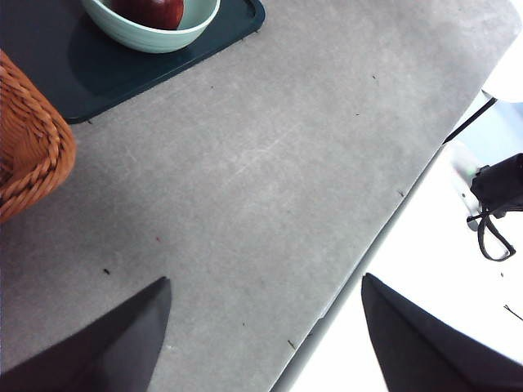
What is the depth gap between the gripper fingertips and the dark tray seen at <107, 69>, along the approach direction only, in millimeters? 234 mm
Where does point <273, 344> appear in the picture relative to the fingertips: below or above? Below
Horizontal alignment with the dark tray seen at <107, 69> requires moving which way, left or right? Left
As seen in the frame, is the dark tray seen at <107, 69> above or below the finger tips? Above
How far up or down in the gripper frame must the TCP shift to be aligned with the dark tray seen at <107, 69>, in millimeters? Up: 62 mm
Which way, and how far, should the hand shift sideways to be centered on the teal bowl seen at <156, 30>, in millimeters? Left: 88 mm
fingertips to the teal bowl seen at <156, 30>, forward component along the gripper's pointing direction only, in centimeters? 21.5 cm
